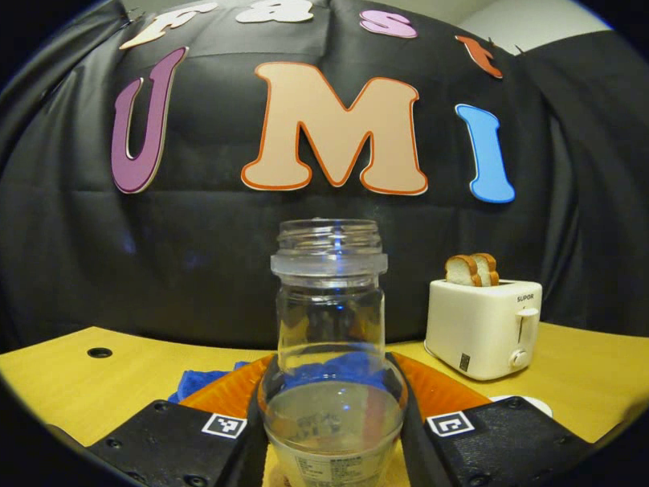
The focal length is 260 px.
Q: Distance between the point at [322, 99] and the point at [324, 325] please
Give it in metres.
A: Around 0.507 m.
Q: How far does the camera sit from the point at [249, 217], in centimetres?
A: About 45.2 cm from the camera.
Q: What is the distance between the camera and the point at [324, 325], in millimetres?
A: The depth is 87 mm.
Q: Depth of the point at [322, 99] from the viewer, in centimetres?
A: Estimated at 44.3 cm.
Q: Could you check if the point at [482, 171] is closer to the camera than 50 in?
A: Yes
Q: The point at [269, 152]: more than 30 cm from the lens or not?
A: Yes
